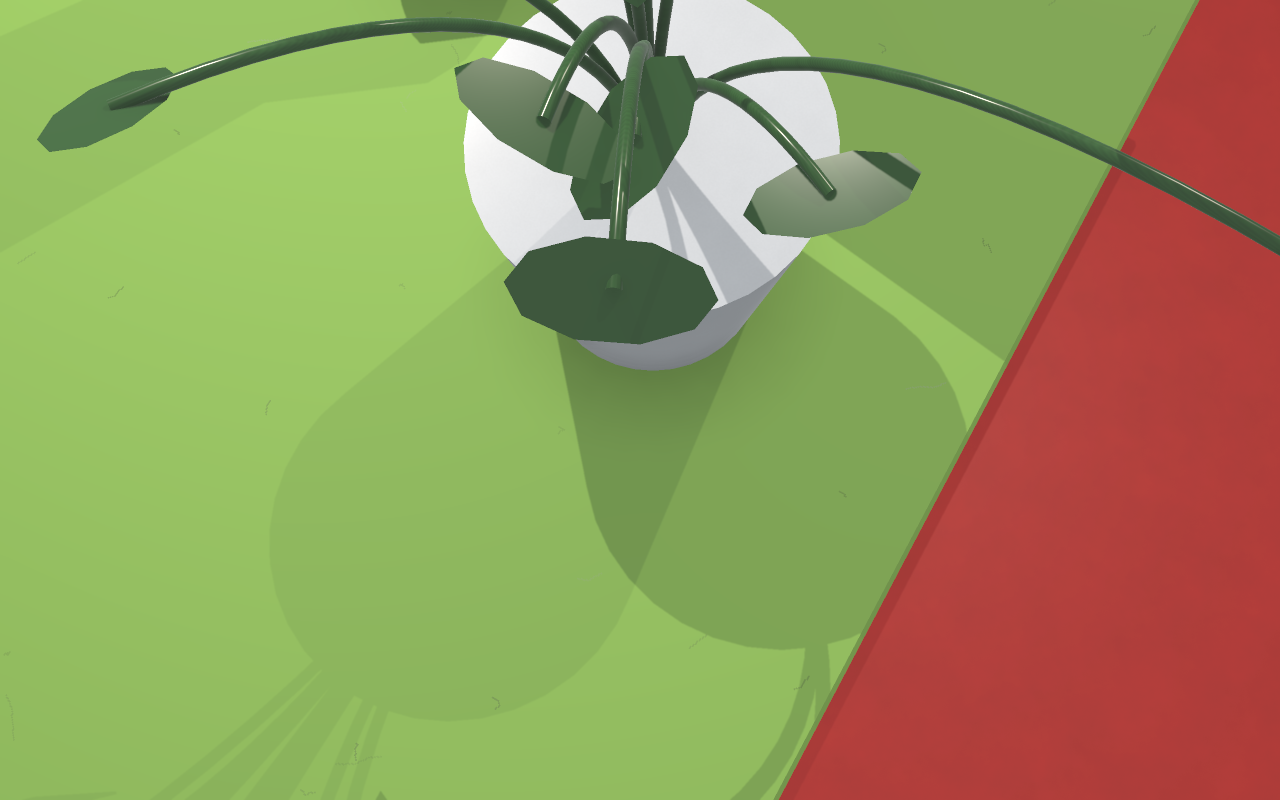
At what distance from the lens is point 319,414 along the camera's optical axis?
0.623m

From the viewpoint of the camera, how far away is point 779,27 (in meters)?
0.534

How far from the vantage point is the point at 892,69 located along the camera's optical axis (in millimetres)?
377

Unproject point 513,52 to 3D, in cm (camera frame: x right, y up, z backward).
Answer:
(-4.7, 13.0, -53.3)

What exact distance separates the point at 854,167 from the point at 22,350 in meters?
0.416

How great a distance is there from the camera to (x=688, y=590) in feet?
1.963

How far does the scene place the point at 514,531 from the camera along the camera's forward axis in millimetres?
607

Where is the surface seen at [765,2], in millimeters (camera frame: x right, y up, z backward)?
(60, 189, -678)

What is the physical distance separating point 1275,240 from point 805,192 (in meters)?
0.119

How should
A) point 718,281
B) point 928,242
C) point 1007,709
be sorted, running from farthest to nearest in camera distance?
1. point 1007,709
2. point 928,242
3. point 718,281

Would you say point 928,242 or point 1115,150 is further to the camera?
point 928,242

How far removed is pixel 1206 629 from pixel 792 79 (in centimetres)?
118.0

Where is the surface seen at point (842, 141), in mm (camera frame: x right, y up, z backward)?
(93, 119, -657)

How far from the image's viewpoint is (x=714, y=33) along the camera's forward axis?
534 millimetres

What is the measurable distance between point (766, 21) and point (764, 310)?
0.142 m

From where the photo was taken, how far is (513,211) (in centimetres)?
51.4

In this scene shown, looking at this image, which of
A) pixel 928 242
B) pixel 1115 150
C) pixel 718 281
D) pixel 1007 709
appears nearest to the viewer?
pixel 1115 150

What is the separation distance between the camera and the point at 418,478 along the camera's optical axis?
2.014 feet

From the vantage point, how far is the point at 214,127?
66.3 cm

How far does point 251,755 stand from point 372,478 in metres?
0.123

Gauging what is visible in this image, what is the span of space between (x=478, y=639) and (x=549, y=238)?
181mm

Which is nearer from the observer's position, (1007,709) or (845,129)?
(845,129)
